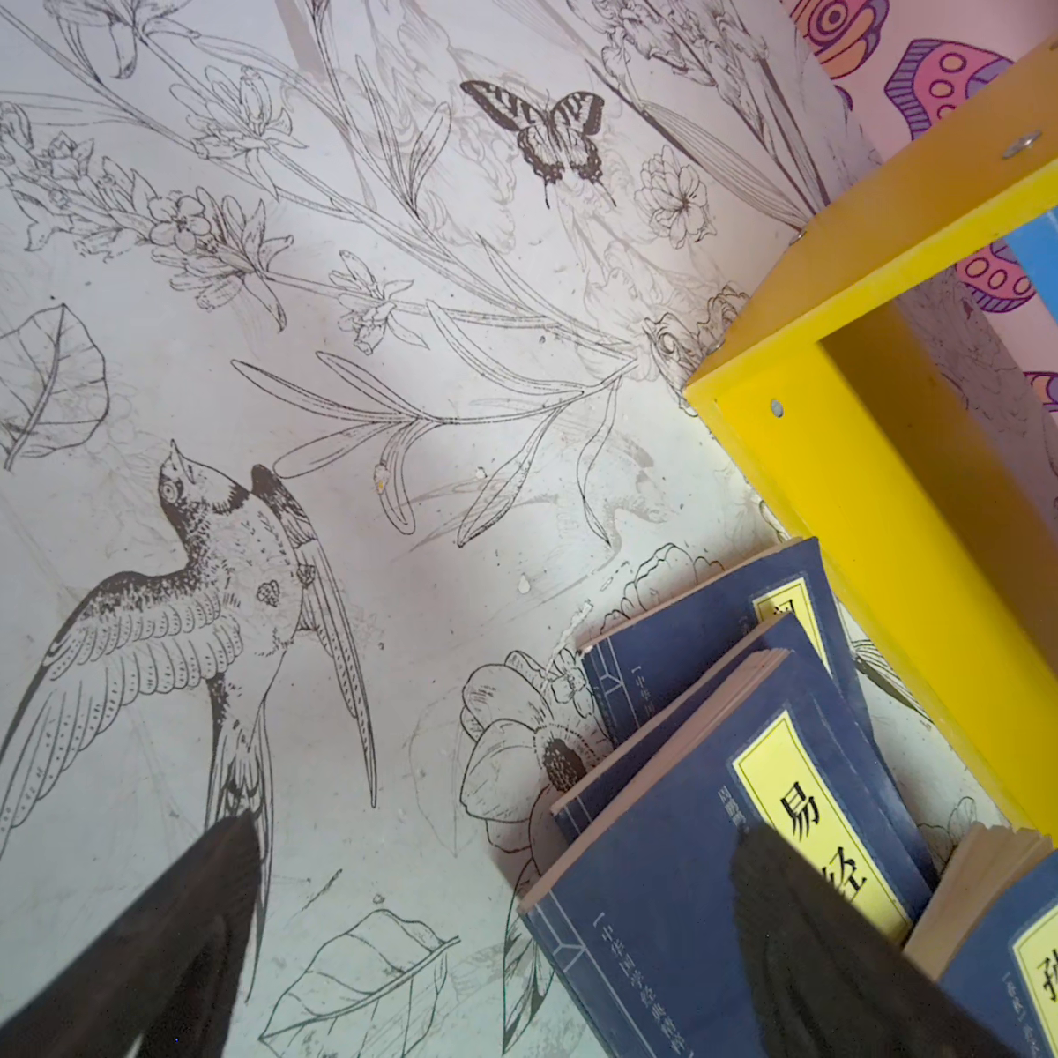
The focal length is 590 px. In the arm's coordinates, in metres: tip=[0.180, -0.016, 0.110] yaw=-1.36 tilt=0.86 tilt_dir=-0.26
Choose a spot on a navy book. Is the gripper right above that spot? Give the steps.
Navy book: pixel (628, 909)
Going straight down, the gripper lands at: (326, 782)
Offset right in the image ~ 0.093 m
Offset up in the image ~ -0.039 m
Image right, in the arm's axes = (cos(yaw), sin(yaw)) = (cos(-1.36), sin(-1.36)) = (0.209, -0.978)
Image up, in the arm's axes = (-sin(yaw), cos(yaw)) = (0.978, 0.209)
Move = offset right * image right + offset up * image up = 0.093 * (0.209, -0.978) + (-0.039) * (0.978, 0.209) = (-0.019, -0.099) m
Target = tip + move = (0.180, -0.016) + (-0.019, -0.099) = (0.161, -0.115) m
Length of the move = sqrt((-0.019)**2 + (-0.099)**2) = 0.101 m
Lined up (within 0.02 m)? 0.101 >= 0.02, so no
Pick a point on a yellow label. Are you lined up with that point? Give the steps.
Yellow label: pixel (793, 799)
Going straight down, the gripper lands at: (326, 782)
Offset right in the image ~ 0.162 m
Offset up in the image ~ -0.011 m
Image right, in the arm's axes = (cos(yaw), sin(yaw)) = (cos(-1.36), sin(-1.36)) = (0.209, -0.978)
Image up, in the arm's axes = (-sin(yaw), cos(yaw)) = (0.978, 0.209)
Move = offset right * image right + offset up * image up = 0.162 * (0.209, -0.978) + (-0.011) * (0.978, 0.209) = (0.023, -0.161) m
Target = tip + move = (0.180, -0.016) + (0.023, -0.161) = (0.203, -0.177) m
Length of the move = sqrt(0.023**2 + (-0.161)**2) = 0.163 m
Lined up (within 0.02 m)? 0.163 >= 0.02, so no
